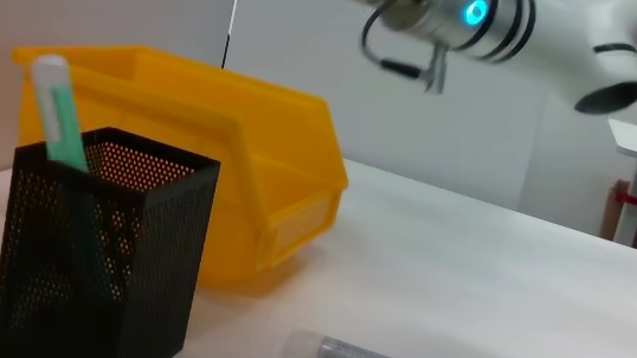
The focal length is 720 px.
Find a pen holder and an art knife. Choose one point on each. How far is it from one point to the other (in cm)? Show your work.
Pen holder: pixel (94, 255), depth: about 33.5 cm
Art knife: pixel (56, 110), depth: about 33.4 cm
Gap across the image: about 6.9 cm
Depth gap = 33.5 - 33.4 = 0.1 cm
Distance = sqrt(gap across the image^2 + depth gap^2) = sqrt(6.9^2 + 0.1^2) = 6.9 cm
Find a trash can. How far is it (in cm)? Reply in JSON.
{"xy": [236, 157], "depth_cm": 44.7}
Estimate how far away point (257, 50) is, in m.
0.91
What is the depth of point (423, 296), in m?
0.54
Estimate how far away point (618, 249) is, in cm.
76.1
